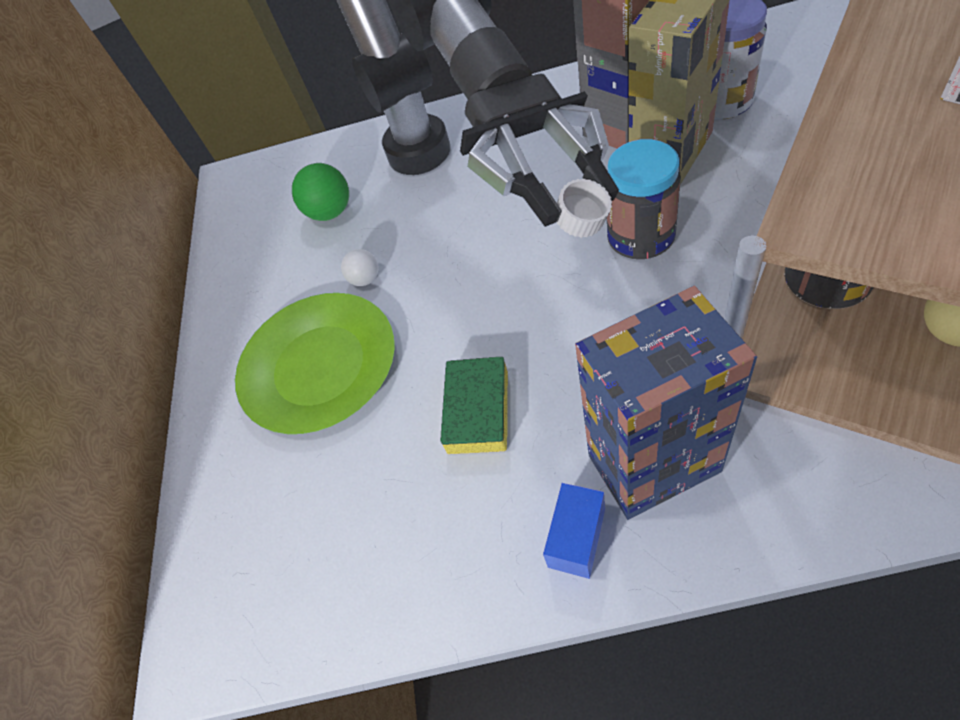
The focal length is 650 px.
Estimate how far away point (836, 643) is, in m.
1.254
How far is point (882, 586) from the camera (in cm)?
129.1
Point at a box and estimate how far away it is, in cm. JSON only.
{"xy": [676, 73], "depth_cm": 59.5}
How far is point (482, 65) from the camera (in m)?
0.492
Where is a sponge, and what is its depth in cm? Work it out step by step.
Position in the image: (475, 406)
Edge pixels: (474, 358), (474, 452)
Size in the image = 452 − 358 = 94 px
Actual size ≈ 8.9 cm
Distance = focal length × actual size / size in the image = 650 × 8.9 / 94 = 61.5 cm
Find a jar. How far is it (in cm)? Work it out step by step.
Position in the image: (644, 199)
Edge pixels: (642, 258), (645, 139)
Size in the image = √((645 − 642)² + (258 − 139)²) = 119 px
Actual size ≈ 11.3 cm
Distance = focal length × actual size / size in the image = 650 × 11.3 / 119 = 61.7 cm
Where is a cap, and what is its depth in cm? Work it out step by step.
Position in the image: (583, 207)
Edge pixels: (559, 196), (605, 219)
Size in the image = √((605 − 559)² + (219 − 196)²) = 51 px
Actual size ≈ 3.8 cm
Distance = focal length × actual size / size in the image = 650 × 3.8 / 51 = 48.4 cm
